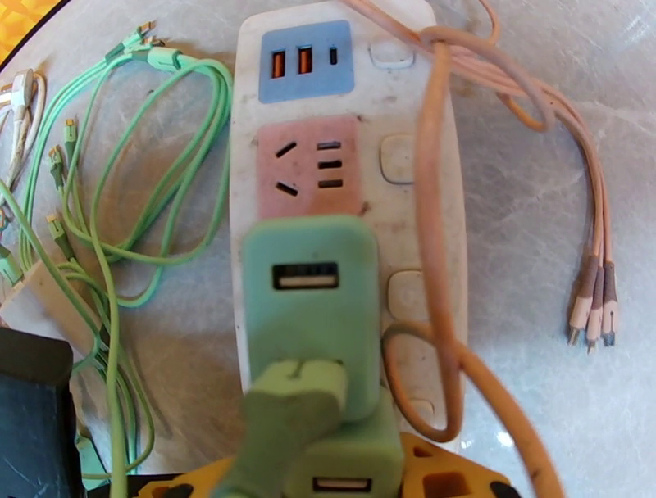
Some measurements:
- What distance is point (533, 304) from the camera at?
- About 127 mm
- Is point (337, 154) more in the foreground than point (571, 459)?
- Yes
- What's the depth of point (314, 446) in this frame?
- About 60 mm
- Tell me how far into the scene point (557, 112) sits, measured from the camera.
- About 119 mm
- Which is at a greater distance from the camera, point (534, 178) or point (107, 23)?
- Point (107, 23)
